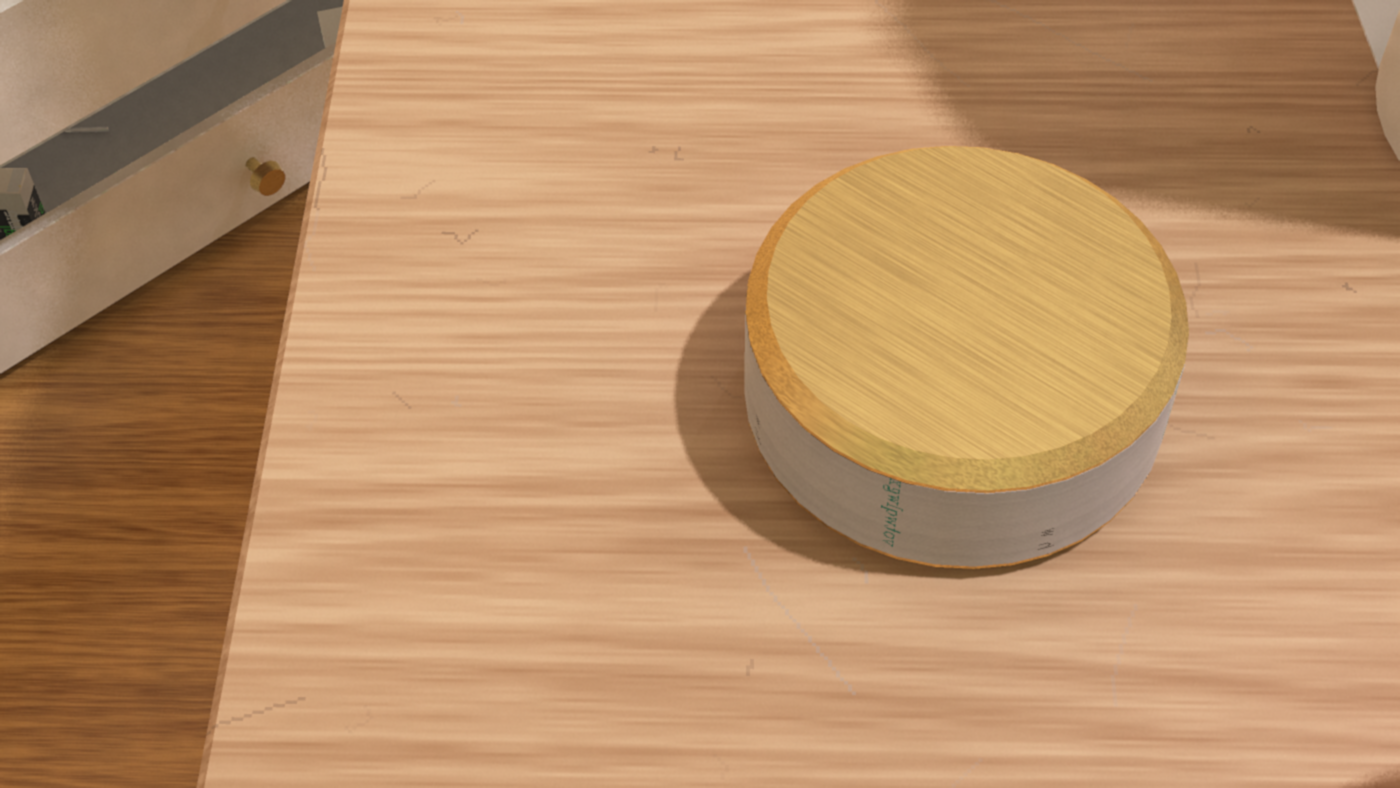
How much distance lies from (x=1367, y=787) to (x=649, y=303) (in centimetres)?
17.3

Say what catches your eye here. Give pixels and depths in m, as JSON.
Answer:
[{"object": "can", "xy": [961, 355], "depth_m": 0.376}]

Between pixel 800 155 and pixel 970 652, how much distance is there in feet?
0.429

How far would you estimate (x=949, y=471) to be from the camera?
362 millimetres

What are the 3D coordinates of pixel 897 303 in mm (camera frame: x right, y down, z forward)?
(38, -17, 383)

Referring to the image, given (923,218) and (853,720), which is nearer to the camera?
(853,720)

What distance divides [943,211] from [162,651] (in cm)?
106.7

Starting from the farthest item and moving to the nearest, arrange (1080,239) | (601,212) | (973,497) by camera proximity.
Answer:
(601,212)
(1080,239)
(973,497)

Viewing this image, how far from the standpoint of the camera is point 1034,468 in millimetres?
363

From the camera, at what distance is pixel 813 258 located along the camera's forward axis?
1.280 ft

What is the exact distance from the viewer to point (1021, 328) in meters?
0.379

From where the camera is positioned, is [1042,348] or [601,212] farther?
[601,212]

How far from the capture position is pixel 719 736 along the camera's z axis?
0.368 meters

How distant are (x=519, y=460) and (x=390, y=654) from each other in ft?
0.162

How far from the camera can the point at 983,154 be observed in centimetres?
40.6

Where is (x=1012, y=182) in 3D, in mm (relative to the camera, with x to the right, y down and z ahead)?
(62, -42, 401)

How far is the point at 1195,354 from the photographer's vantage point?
0.419 m

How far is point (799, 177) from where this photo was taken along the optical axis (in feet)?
1.477
